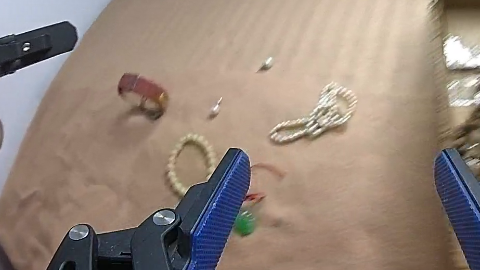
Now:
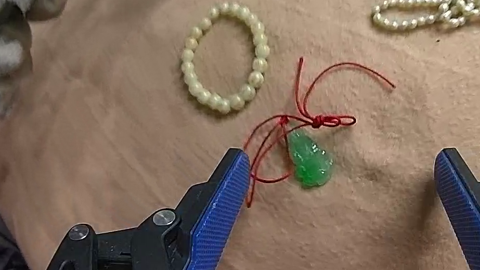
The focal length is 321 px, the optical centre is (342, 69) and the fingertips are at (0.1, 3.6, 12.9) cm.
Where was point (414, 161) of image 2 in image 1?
[297, 214]
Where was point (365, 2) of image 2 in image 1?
[267, 126]
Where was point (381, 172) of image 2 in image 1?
[280, 222]
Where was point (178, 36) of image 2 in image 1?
[163, 155]
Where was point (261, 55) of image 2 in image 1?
[212, 165]
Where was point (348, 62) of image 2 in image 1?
[259, 163]
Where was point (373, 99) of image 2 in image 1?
[273, 182]
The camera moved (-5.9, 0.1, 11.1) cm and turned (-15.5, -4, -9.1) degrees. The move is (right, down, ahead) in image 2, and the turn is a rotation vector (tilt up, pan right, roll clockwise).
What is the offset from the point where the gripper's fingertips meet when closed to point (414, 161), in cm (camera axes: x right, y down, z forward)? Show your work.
Match in image 1: (297, 214)
Lens distortion: too large to triangulate
Estimated depth: about 12.8 cm
Right of the camera: about 3.0 cm
Down from the camera: about 3.9 cm
Offset = (right, down, depth) - fingertips = (3.0, 3.9, 12.8) - (0.1, 3.6, 12.9) = (2.9, 0.3, -0.1) cm
Would closing now pinch that exact spot? maybe
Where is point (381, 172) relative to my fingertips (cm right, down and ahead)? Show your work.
Match in image 1: (280, 222)
Lens distortion: too large to triangulate
Estimated depth: about 12.8 cm
Right of the camera: about 1.6 cm
Down from the camera: about 4.3 cm
Offset = (right, down, depth) - fingertips = (1.6, 4.3, 12.8) - (0.1, 3.6, 12.9) = (1.5, 0.7, -0.1) cm
Would closing now pinch that exact spot? yes
